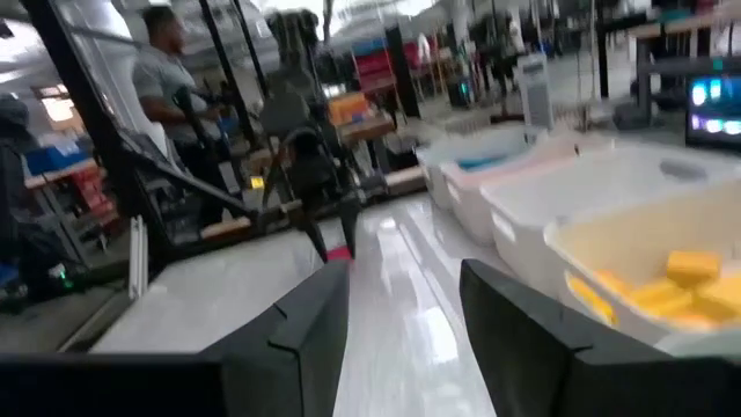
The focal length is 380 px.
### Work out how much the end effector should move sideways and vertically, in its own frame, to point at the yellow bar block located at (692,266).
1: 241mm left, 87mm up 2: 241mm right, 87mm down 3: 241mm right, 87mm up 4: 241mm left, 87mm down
2: 241mm right, 87mm down

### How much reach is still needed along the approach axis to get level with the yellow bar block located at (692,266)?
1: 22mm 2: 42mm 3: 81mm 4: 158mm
4: 158mm

